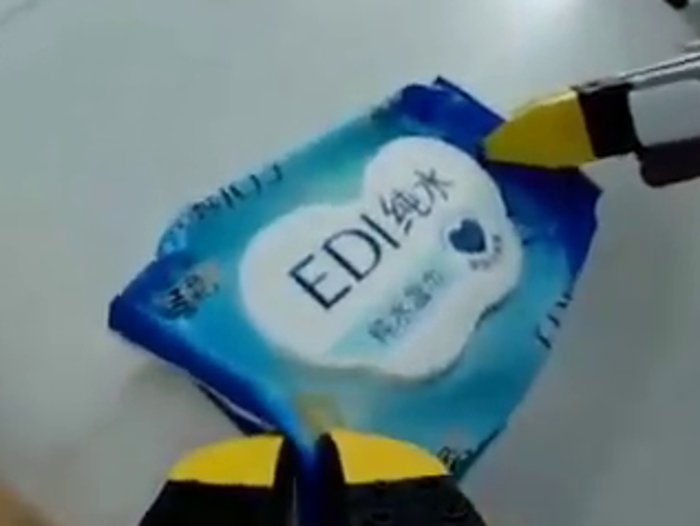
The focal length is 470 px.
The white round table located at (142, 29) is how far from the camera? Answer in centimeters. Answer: 22.3 cm.
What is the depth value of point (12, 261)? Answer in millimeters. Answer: 158 mm.
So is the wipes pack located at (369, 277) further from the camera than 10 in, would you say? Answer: No.
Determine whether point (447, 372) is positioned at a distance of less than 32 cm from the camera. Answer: Yes.
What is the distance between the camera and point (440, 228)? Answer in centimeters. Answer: 15.9 cm.
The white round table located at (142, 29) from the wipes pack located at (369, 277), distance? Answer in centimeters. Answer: 20.0 cm.
